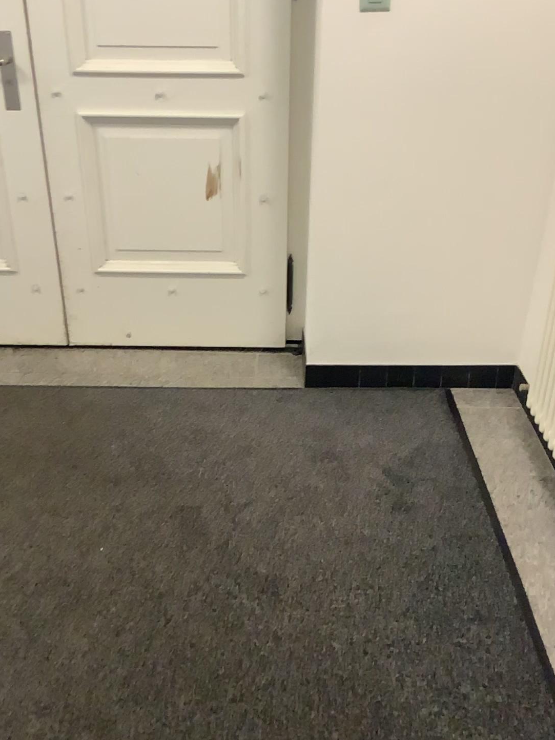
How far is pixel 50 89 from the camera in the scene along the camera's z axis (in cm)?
275

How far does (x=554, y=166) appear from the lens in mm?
2527

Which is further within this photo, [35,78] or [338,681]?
[35,78]

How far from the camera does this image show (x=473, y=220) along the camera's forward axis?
2.67m

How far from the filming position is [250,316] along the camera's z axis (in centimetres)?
314

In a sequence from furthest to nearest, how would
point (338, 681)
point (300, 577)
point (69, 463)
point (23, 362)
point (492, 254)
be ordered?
point (23, 362) → point (492, 254) → point (69, 463) → point (300, 577) → point (338, 681)

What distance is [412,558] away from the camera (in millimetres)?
2144

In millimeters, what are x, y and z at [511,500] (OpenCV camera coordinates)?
(674, 377, 2357)

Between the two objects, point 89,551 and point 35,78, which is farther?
point 35,78

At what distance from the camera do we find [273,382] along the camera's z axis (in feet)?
9.80

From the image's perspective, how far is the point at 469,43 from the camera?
2.41m

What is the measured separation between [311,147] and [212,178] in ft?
1.53

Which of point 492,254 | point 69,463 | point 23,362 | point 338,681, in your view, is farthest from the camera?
point 23,362

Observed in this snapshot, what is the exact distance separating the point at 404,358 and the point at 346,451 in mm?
512

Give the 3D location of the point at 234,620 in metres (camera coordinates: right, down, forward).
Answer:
(-0.10, 0.60, 1.94)

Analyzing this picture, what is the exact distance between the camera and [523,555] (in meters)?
2.16

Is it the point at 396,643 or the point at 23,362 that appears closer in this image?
the point at 396,643

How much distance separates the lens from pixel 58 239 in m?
3.00

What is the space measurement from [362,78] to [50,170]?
1.15 metres

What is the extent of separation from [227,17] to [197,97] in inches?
10.7

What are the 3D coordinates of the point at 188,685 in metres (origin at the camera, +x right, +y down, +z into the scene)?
(-0.19, 0.69, 1.77)

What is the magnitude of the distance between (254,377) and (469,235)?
3.00ft

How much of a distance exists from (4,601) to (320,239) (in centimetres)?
147
